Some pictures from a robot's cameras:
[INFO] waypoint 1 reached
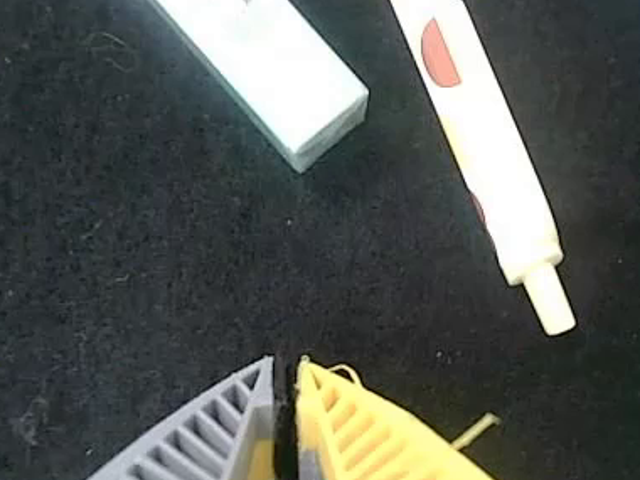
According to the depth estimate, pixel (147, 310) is 16.5 centimeters from the camera.
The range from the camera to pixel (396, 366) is 15.3 centimeters.
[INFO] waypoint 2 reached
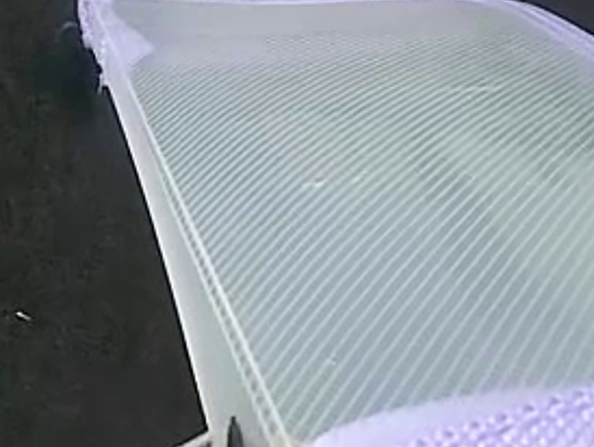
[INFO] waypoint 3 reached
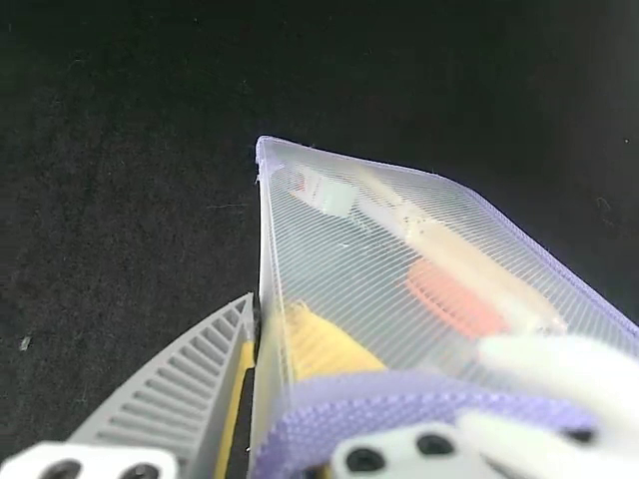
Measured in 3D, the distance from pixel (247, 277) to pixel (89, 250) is 9.7 centimeters.
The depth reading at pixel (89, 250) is 27.6 centimeters.
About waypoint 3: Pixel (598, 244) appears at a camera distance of 31.1 centimeters.
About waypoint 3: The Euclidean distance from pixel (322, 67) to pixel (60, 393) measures 26.0 centimeters.
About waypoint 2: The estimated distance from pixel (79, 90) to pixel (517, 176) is 15.1 centimeters.
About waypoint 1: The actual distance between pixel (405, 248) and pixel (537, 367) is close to 3.6 centimeters.
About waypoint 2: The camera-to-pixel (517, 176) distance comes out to 23.4 centimeters.
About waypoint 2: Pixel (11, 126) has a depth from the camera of 31.3 centimeters.
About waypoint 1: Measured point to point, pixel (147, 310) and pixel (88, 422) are 2.6 centimeters apart.
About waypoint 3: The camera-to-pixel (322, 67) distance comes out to 29.7 centimeters.
